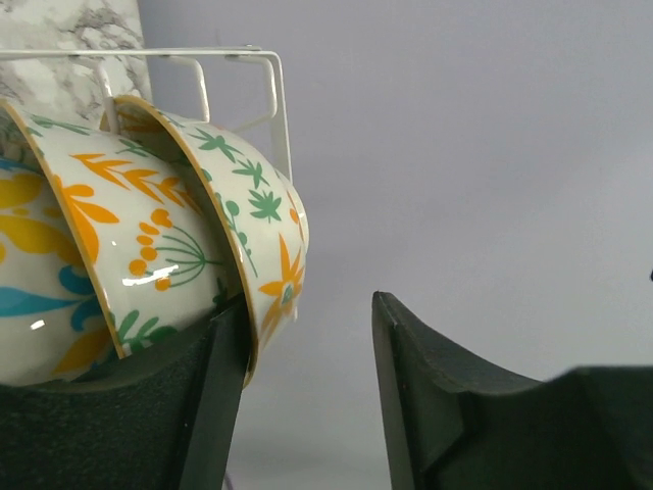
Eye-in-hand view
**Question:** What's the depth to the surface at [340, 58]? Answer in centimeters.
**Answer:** Somewhere near 48.0 cm.

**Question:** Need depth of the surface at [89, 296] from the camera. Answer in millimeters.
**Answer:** I'd estimate 97 mm.

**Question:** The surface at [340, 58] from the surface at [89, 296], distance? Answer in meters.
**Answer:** Around 0.459 m, point to point.

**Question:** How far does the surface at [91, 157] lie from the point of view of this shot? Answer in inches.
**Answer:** I'd estimate 4.1 in.

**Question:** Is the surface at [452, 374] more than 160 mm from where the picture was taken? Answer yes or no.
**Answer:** No

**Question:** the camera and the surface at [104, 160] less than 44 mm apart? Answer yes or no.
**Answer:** No

